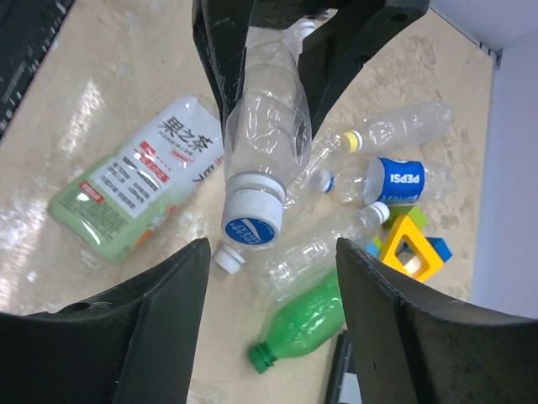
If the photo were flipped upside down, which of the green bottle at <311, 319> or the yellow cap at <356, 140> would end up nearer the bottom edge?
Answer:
The yellow cap.
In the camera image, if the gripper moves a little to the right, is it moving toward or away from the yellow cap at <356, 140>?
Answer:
Toward.
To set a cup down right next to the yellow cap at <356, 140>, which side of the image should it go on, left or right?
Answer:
Right.
